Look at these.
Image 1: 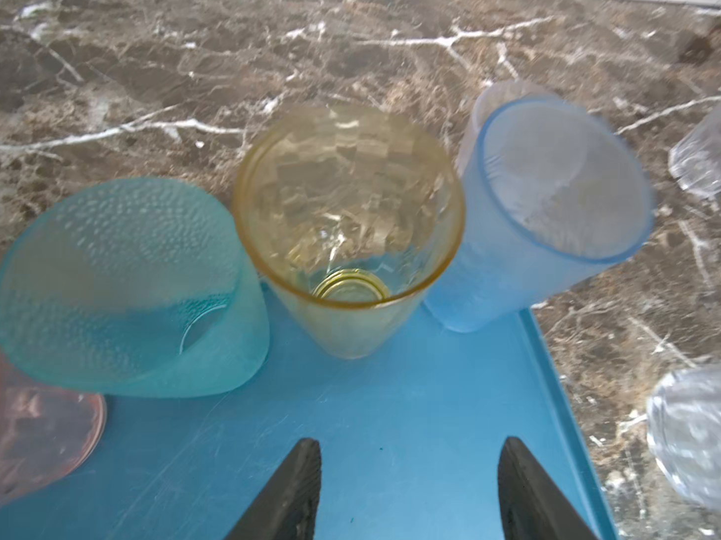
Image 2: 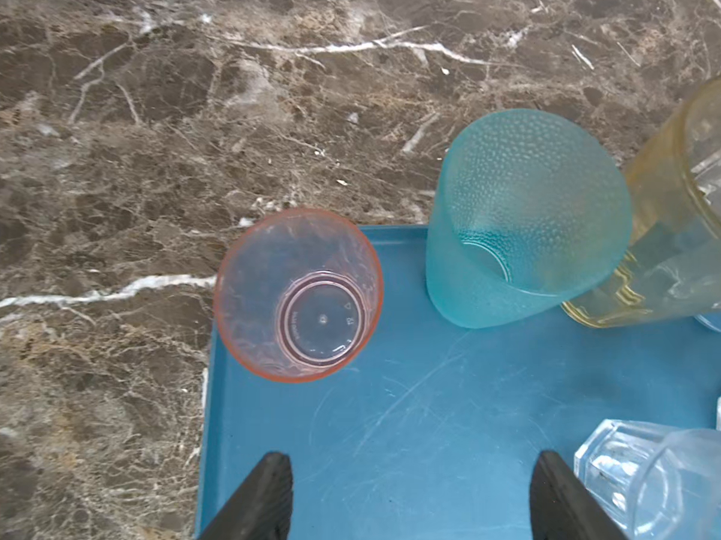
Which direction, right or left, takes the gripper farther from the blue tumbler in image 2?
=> left
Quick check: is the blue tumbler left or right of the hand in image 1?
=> left
